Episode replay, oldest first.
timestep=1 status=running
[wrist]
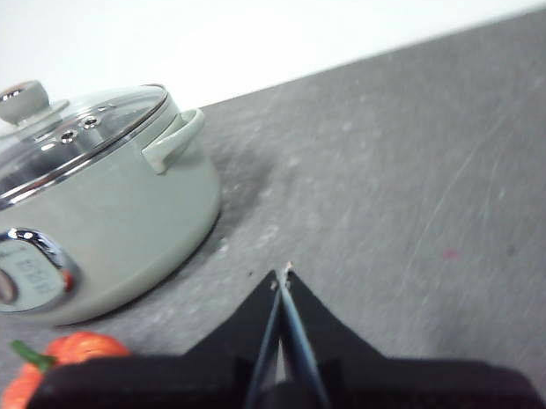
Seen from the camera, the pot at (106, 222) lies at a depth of 0.311 m.
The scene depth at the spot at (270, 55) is 0.760 m.
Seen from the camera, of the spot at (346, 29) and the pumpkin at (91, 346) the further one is the spot at (346, 29).
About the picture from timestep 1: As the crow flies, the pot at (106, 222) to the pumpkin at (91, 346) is 0.092 m.
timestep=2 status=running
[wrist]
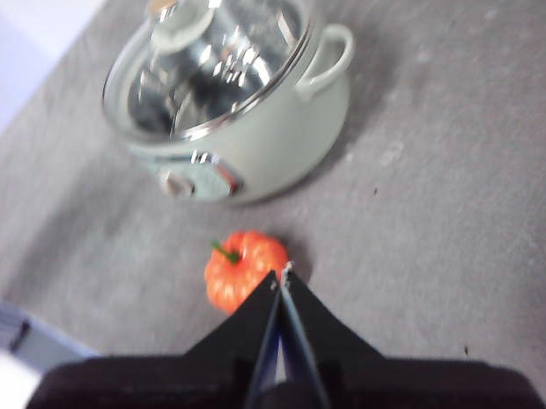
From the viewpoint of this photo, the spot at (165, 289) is 0.446 m away.
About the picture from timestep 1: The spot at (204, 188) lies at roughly 0.384 m from the camera.
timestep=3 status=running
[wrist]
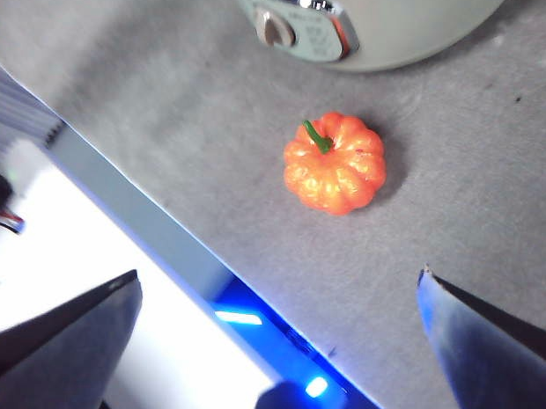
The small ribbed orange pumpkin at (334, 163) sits 0.301 m from the camera.
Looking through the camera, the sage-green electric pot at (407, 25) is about 0.274 m away.
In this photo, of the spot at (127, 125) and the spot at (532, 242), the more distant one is the spot at (127, 125).
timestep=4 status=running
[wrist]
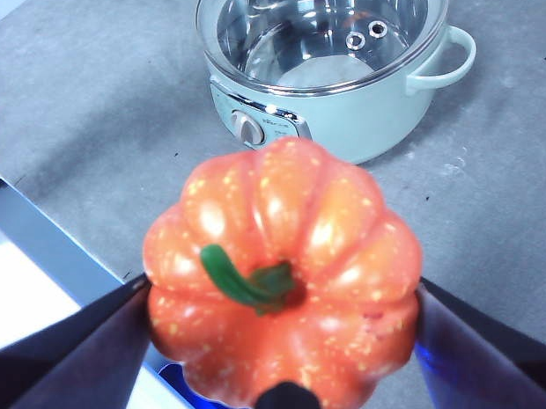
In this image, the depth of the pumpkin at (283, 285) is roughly 0.090 m.
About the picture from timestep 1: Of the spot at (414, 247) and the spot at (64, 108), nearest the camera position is the spot at (414, 247).
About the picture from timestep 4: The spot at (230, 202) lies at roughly 0.095 m from the camera.
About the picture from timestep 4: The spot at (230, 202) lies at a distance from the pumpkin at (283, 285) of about 0.023 m.
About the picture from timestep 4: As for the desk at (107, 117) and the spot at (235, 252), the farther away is the desk at (107, 117).
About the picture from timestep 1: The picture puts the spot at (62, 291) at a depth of 0.313 m.
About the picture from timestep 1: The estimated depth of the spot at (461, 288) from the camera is 0.252 m.
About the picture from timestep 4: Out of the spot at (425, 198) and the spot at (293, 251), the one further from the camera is the spot at (425, 198).
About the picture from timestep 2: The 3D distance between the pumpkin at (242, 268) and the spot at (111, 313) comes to 0.199 m.
